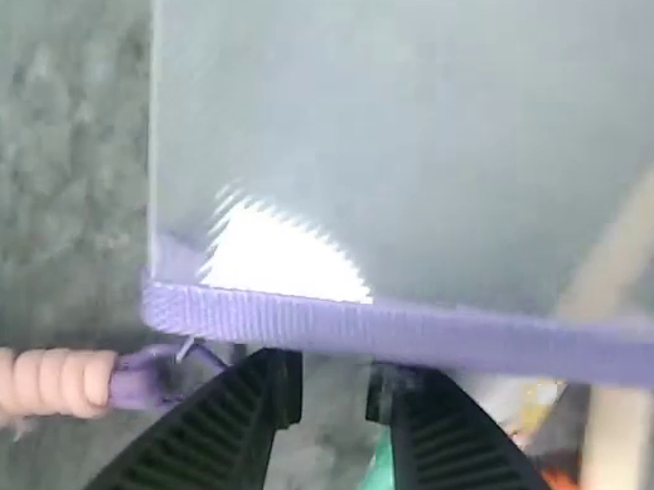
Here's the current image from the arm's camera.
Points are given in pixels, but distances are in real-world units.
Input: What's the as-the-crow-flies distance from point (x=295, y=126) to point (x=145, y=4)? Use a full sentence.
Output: The actual distance between point (x=295, y=126) and point (x=145, y=4) is close to 4.5cm.
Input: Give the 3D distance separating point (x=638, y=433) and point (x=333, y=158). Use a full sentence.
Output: The distance separating point (x=638, y=433) and point (x=333, y=158) is roughly 9.5cm.
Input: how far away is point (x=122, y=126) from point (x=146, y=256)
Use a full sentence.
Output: Taking depth into account, point (x=146, y=256) and point (x=122, y=126) are 3.2cm apart.
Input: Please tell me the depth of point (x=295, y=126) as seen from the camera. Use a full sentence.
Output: The depth at point (x=295, y=126) is 13.4cm.
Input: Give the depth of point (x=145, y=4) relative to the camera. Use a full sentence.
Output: Point (x=145, y=4) lies at roughly 13.7cm from the camera.
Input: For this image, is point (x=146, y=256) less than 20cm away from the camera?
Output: yes
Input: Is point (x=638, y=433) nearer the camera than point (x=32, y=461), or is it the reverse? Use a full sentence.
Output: Out of point (x=638, y=433) and point (x=32, y=461), closest to the camera is point (x=638, y=433).
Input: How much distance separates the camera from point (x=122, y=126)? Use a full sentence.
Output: The z-distance from the camera to point (x=122, y=126) is 14.0cm.
